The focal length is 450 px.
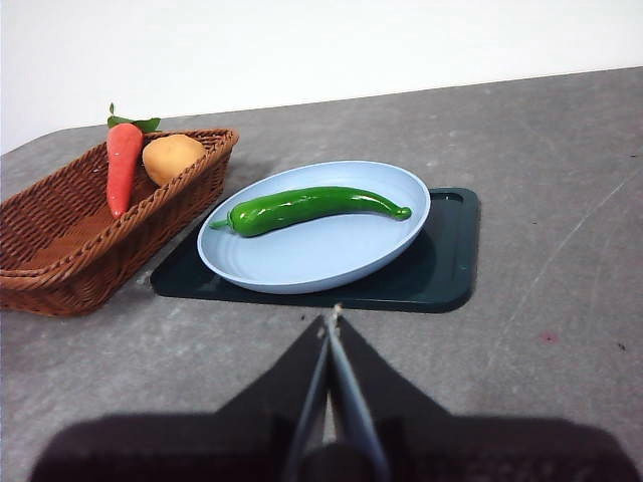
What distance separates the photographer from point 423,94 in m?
0.705

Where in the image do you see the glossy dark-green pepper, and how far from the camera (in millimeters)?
[312,208], 413 millimeters

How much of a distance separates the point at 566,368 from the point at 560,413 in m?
0.030

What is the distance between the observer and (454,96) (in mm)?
666

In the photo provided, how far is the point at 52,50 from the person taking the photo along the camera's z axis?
33.66 inches

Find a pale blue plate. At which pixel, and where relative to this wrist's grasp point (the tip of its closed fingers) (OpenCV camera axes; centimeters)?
(302,263), offset (-2.3, -1.0, 24.8)

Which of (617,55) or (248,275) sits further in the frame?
(617,55)

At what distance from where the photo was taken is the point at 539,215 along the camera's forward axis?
37.5 cm

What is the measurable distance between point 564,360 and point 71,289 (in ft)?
1.106

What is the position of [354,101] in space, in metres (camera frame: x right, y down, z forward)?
(0.040, -0.227, 0.746)

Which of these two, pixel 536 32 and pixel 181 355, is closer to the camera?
pixel 181 355

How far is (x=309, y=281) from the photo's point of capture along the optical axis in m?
0.311

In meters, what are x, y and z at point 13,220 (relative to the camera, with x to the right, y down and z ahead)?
(-0.313, -0.019, 0.450)

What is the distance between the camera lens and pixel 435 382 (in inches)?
10.16

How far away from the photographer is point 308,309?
33.2 cm

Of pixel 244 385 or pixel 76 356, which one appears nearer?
pixel 244 385

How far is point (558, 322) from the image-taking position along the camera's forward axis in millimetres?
278

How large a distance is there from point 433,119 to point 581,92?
0.606ft

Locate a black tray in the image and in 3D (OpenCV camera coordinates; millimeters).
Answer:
(447, 261), at (89, 17, 342)

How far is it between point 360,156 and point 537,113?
21.9cm
